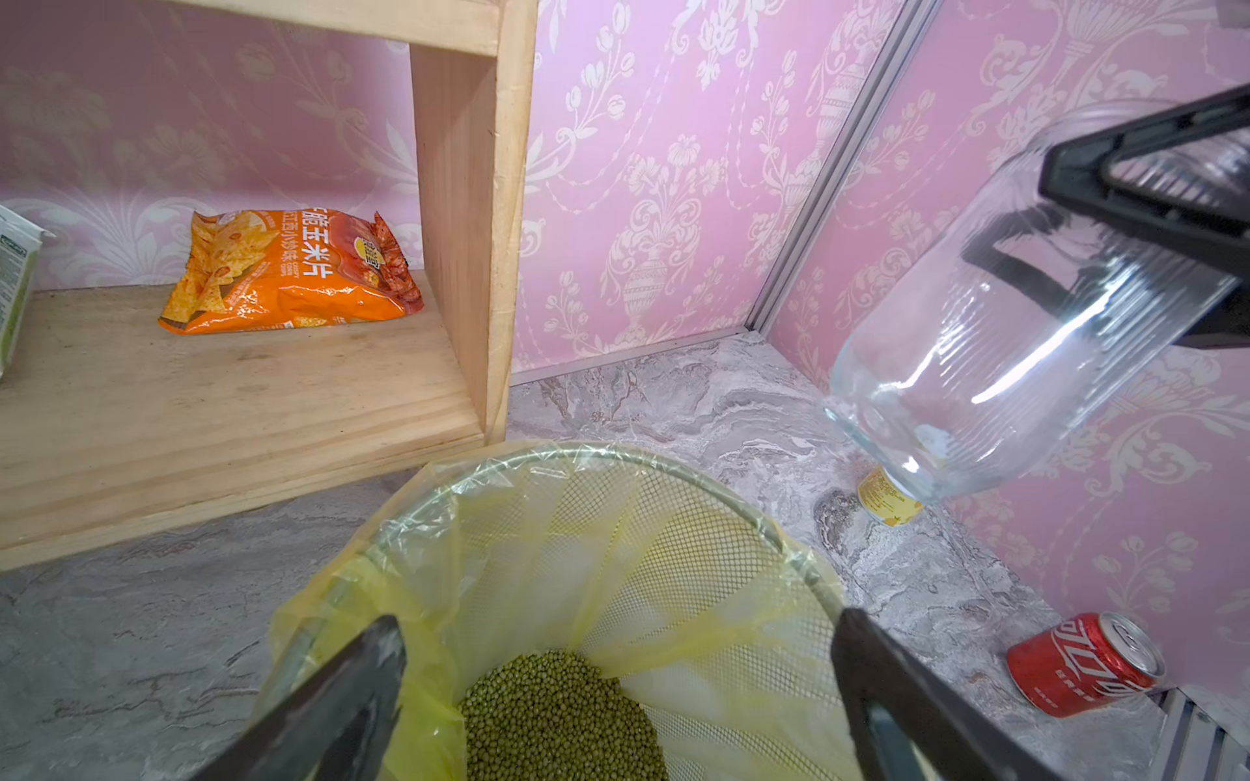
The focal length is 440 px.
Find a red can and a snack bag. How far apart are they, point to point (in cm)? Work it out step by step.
Red can: pixel (1096, 660), depth ≈ 42.2 cm
Snack bag: pixel (310, 267), depth ≈ 30.2 cm
Difference across the image ≈ 74.8 cm
Depth difference = 42.2 - 30.2 = 12.0 cm
Distance = sqrt(difference across the image^2 + depth difference^2) = sqrt(74.8^2 + 12.0^2) = 75.8 cm
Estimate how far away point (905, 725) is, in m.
0.07
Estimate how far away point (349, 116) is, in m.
0.38
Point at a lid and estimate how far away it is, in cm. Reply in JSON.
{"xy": [1135, 646], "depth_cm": 41.9}
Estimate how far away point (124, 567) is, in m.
0.38
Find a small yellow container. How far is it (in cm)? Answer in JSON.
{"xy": [892, 506], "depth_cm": 59.4}
